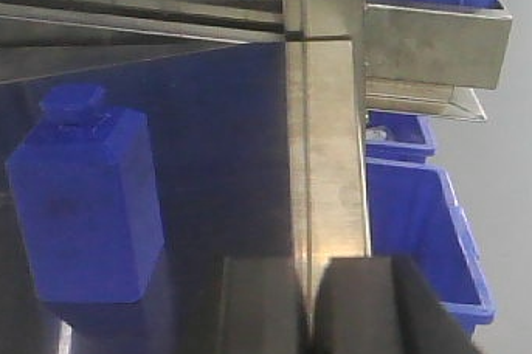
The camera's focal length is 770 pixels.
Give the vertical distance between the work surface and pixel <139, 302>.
About 0mm
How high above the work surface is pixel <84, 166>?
About 65mm
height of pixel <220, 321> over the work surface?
About 145mm
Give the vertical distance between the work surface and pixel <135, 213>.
About 40mm
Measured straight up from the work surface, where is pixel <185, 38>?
About 0mm
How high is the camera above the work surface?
About 211mm
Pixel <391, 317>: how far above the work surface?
About 143mm
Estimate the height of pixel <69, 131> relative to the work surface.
About 74mm
